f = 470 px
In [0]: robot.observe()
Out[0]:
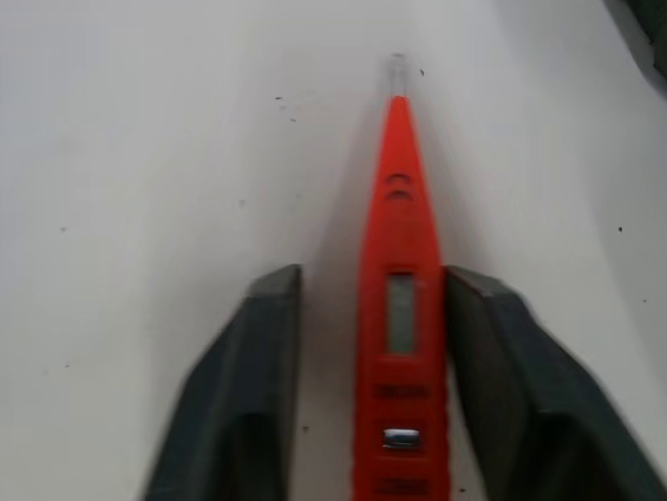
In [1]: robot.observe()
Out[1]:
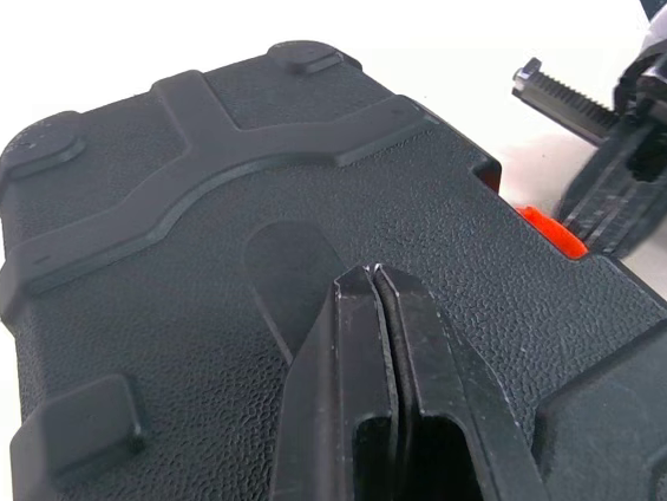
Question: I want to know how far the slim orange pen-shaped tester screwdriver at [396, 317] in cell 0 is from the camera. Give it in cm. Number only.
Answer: 8.7

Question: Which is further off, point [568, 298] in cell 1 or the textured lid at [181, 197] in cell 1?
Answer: textured lid at [181, 197] in cell 1

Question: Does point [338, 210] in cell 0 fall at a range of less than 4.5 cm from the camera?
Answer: no

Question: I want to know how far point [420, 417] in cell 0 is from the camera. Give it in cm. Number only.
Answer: 8.1

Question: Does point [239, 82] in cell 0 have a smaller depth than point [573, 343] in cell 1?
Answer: no

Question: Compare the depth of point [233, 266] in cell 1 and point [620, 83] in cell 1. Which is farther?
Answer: point [620, 83] in cell 1

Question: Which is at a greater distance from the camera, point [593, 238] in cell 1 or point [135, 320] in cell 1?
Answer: point [593, 238] in cell 1

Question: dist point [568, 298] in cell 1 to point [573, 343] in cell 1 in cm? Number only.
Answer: 1.1

